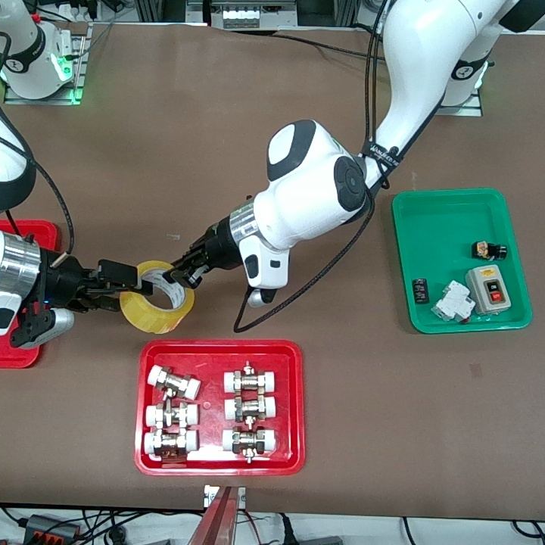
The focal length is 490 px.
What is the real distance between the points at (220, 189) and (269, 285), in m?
0.561
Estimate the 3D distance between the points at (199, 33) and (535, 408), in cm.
120.6
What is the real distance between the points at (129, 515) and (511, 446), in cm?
77.6
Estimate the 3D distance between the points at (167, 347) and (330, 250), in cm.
43.0
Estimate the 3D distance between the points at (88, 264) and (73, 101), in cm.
45.2
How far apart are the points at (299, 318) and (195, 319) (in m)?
0.228
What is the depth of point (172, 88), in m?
1.269
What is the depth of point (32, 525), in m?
0.932
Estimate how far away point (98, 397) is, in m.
1.031
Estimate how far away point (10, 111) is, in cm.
126.2
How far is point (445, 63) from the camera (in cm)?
63.4
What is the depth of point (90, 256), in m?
1.135
